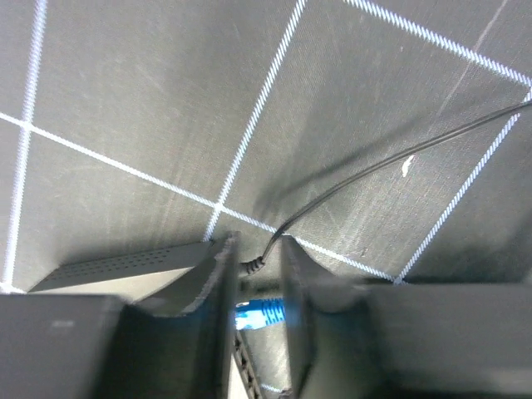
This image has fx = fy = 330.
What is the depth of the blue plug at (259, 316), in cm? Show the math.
Actual size: about 1.5 cm
Edges: (258, 299), (260, 327)
Apparent size = sqrt((260 - 258)^2 + (327 - 299)^2) = 28 px
Depth = focal length * actual size / apparent size = 330 * 1.5 / 28 = 17.7 cm
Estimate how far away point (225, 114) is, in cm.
15.1
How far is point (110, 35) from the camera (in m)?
0.14
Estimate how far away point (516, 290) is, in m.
0.03
